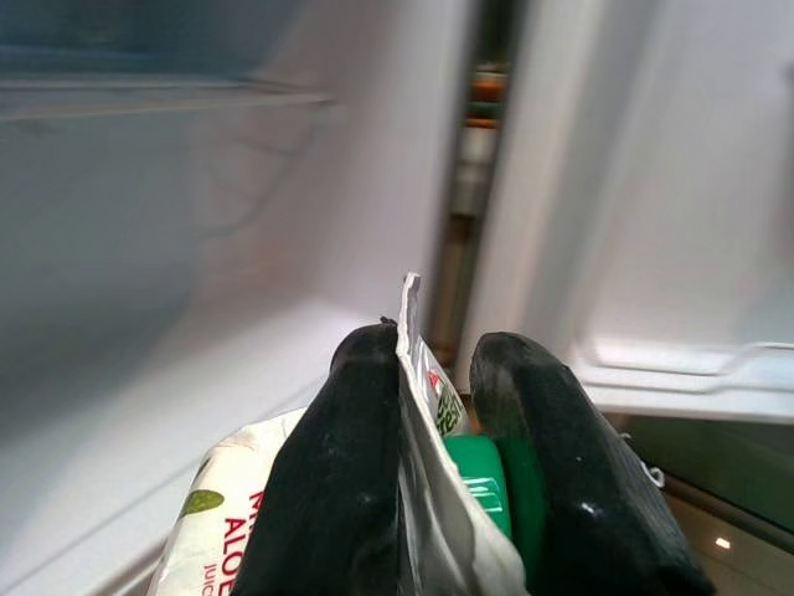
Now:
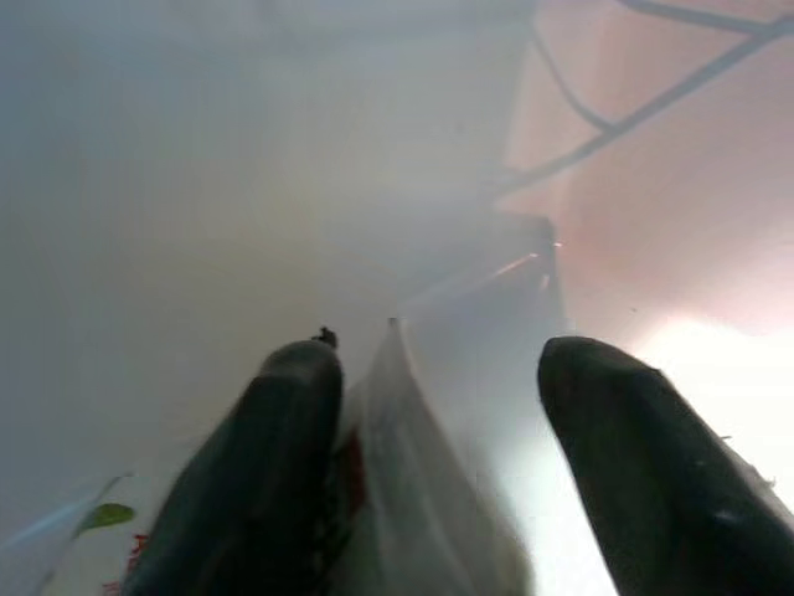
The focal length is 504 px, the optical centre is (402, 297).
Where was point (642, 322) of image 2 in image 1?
[290, 293]
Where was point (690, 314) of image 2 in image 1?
[310, 284]
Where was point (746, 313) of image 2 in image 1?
[327, 275]
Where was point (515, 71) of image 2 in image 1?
[179, 172]
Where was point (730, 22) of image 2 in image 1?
[271, 145]
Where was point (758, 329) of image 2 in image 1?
[333, 282]
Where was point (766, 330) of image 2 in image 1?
[336, 282]
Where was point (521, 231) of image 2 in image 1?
[216, 254]
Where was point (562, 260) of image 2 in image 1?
[247, 269]
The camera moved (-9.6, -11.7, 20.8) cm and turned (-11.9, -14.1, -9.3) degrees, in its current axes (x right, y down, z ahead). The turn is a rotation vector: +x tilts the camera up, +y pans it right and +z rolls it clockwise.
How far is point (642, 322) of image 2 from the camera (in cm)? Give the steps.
In image 1: (290, 293)
Lens distortion: small
With the camera's turn undone = (290, 293) rotated by (11.9, 14.1, 9.3) degrees = (425, 180)
Parallax in x = 425 - 642 = -217 px
Pixels from centre = 425 - 402 = 23 px
Depth = (focal length × move right - pixels from centre × move ahead) / parallax = (504 × (-9.6) - 23 × 20.8) / (-217) = (-4838.4 - 478.4) / (-217) = -5316.8 / (-217) = 24.5 cm
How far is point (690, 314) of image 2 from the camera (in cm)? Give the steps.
In image 1: (310, 284)
Lens distortion: small
With the camera's turn undone = (310, 284) rotated by (11.9, 14.1, 9.3) degrees = (446, 173)
Parallax in x = 446 - 690 = -244 px
Pixels from centre = 446 - 402 = 44 px
Depth = (focal length × move right - pixels from centre × move ahead) / parallax = (504 × (-9.6) - 44 × 20.8) / (-244) = (-4838.4 - 915.2) / (-244) = -5753.6 / (-244) = 23.6 cm
